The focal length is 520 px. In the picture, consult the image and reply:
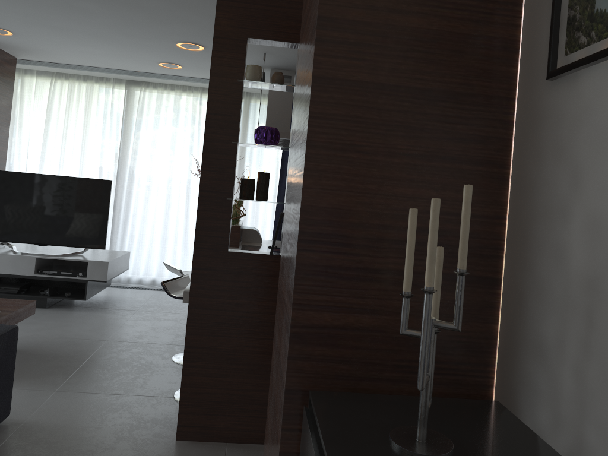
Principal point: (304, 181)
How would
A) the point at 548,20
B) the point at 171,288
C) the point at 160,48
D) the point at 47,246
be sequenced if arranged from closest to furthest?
the point at 548,20, the point at 171,288, the point at 160,48, the point at 47,246

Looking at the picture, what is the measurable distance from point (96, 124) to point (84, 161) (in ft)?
1.57

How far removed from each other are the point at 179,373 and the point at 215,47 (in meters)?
2.26

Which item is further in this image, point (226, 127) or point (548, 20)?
point (226, 127)

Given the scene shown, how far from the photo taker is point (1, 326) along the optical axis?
8.74 feet

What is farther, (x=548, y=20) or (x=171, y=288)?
(x=171, y=288)

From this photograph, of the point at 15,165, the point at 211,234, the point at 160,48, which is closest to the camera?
the point at 211,234

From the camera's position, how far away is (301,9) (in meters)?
2.78

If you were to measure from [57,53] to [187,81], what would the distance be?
56.7 inches

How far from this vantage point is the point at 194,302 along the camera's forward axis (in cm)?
269

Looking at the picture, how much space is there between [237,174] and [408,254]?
5.90 metres

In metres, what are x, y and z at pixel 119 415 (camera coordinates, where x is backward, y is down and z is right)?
(-2.90, 1.30, -1.02)

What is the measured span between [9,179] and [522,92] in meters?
5.31

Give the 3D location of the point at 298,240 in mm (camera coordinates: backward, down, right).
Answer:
(-1056, 120, -10)

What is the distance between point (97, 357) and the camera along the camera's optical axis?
3.82m

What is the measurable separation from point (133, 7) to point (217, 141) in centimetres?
169

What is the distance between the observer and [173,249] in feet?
21.7

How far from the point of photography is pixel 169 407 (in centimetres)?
307

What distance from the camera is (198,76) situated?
5.97 meters

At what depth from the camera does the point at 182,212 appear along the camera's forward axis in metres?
6.67

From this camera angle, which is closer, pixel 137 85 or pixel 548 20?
pixel 548 20

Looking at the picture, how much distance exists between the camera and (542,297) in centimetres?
94

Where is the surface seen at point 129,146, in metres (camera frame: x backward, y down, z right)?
(-6.63, -0.44, -2.20)
